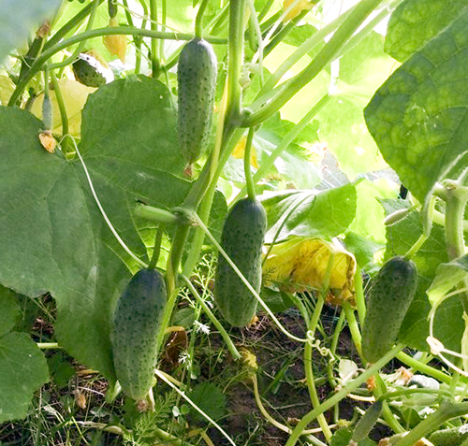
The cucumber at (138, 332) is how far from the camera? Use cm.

Approximately 75.8 cm

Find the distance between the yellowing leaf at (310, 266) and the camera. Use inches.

Approximately 41.1 in

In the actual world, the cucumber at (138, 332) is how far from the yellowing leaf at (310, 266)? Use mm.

Approximately 325 mm

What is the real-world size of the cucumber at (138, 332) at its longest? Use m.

Approximately 0.096 m

